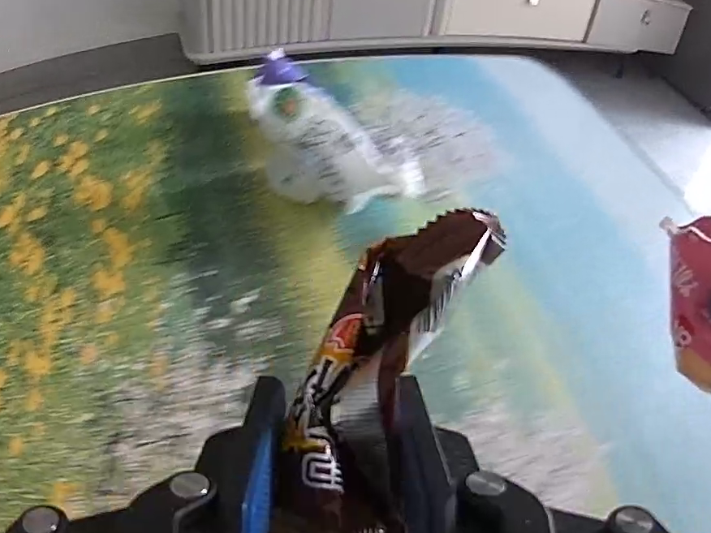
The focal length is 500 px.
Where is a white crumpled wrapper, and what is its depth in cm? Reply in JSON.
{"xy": [321, 144], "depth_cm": 24.1}
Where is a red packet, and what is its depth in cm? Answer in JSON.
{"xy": [699, 307], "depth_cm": 13.7}
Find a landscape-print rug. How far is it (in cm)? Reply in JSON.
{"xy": [21, 282], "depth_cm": 22.0}
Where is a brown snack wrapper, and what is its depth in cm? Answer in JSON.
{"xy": [386, 307], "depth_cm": 11.4}
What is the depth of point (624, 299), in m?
0.243
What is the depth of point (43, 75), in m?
1.182
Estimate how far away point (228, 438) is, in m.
0.091
